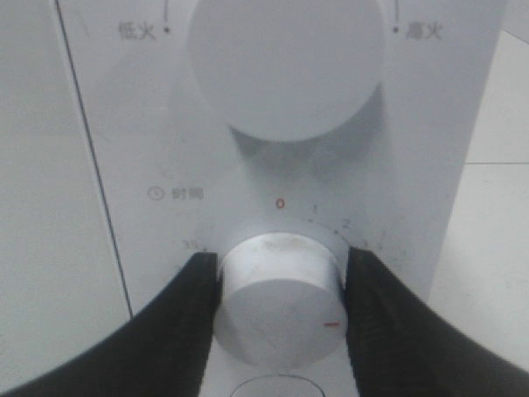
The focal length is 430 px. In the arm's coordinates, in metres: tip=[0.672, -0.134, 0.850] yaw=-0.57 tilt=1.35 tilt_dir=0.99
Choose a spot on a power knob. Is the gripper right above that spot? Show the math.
Power knob: at (285, 56)
Where the gripper would land: (280, 283)
Error right in the image ≈ -0.002 m
Error up in the image ≈ -0.006 m, after correcting for the viewing angle (in raw pixels, the point is above the landing spot)
Image right, in the arm's axes = (cos(yaw), sin(yaw)) = (cos(-0.57), sin(-0.57)) = (0.842, -0.540)
Image up, in the arm's axes = (-sin(yaw), cos(yaw)) = (0.540, 0.842)
Move = error right × image right + error up × image up = -0.002 × (0.842, -0.540) + (-0.006) × (0.540, 0.842) = (-0.005, -0.004) m
Target = tip + move = (0.672, -0.134) + (-0.005, -0.004) = (0.667, -0.138) m
Length of the move = √((-0.005)² + (-0.004)²) = 0.006 m
Lined up (within 0.02 m)? 0.006 < 0.02, so yes
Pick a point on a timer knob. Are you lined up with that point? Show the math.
Timer knob: at (280, 301)
Where the gripper would land: (280, 283)
Error right in the image ≈ -0.001 m
Error up in the image ≈ -0.010 m
Image right, in the arm's axes = (cos(yaw), sin(yaw)) = (cos(-0.57), sin(-0.57)) = (0.842, -0.540)
Image up, in the arm's axes = (-sin(yaw), cos(yaw)) = (0.540, 0.842)
Move = error right × image right + error up × image up = -0.001 × (0.842, -0.540) + (-0.010) × (0.540, 0.842) = (-0.006, -0.008) m
Target = tip + move = (0.672, -0.134) + (-0.006, -0.008) = (0.666, -0.142) m
Length of the move = √((-0.006)² + (-0.008)²) = 0.010 m
Lined up (within 0.02 m)? 0.010 < 0.02, so yes
